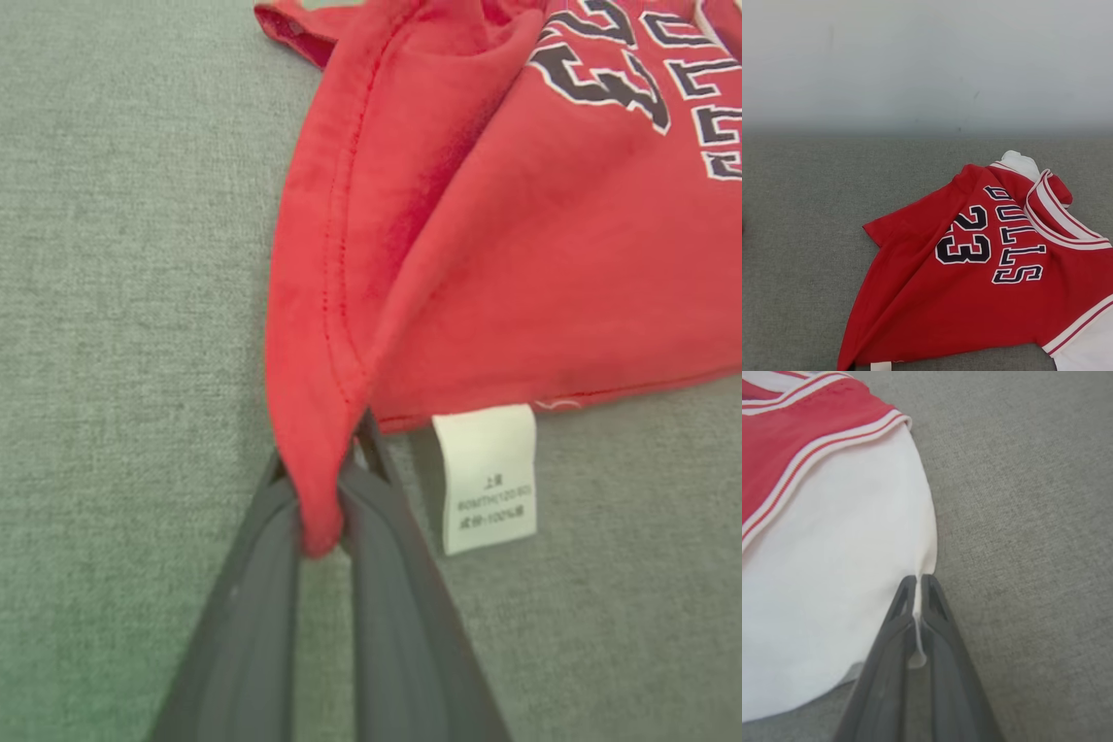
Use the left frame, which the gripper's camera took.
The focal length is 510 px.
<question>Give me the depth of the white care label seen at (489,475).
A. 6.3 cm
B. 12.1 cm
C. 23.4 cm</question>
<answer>B. 12.1 cm</answer>
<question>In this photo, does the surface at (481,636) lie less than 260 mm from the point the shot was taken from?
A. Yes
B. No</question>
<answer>A. Yes</answer>
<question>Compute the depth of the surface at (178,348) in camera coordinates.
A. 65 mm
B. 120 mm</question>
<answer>B. 120 mm</answer>
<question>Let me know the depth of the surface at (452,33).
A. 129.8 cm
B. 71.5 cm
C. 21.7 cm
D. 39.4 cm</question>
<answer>C. 21.7 cm</answer>
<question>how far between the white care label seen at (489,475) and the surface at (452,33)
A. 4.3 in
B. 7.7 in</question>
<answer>B. 7.7 in</answer>
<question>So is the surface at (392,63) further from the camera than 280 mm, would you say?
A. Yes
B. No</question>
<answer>B. No</answer>
